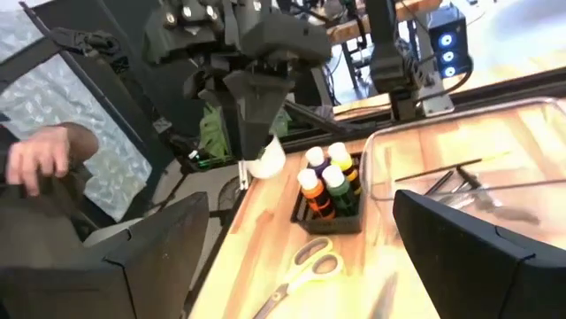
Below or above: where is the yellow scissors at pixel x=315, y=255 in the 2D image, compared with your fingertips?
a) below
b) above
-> a
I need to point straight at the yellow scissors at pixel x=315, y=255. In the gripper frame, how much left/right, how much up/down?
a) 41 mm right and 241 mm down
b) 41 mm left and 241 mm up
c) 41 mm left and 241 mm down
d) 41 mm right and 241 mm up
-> a
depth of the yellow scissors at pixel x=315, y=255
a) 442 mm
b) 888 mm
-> a
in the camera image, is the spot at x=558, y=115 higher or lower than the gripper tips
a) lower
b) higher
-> b
